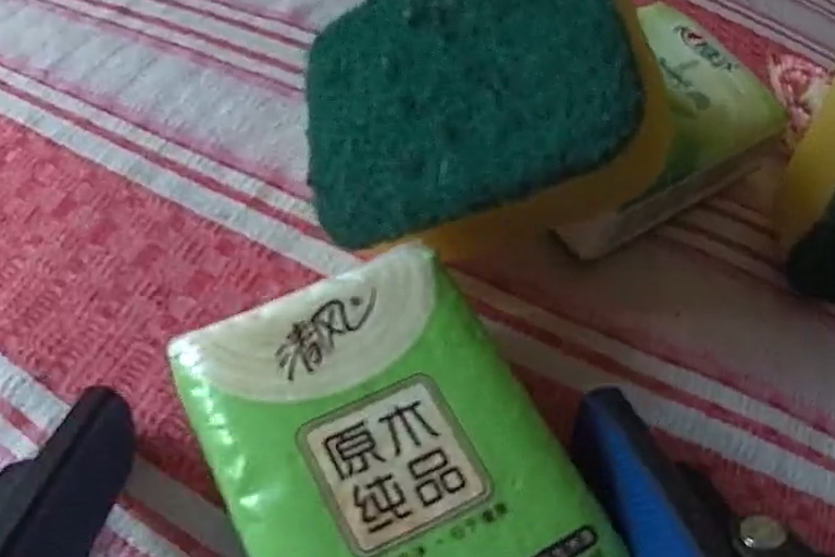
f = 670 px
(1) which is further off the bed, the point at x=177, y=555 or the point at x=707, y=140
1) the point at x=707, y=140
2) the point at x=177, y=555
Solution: 1)
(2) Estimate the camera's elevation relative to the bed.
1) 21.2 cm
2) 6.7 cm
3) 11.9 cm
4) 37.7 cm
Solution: 3)
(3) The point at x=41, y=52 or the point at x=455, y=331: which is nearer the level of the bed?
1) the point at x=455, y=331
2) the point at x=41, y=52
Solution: 2)
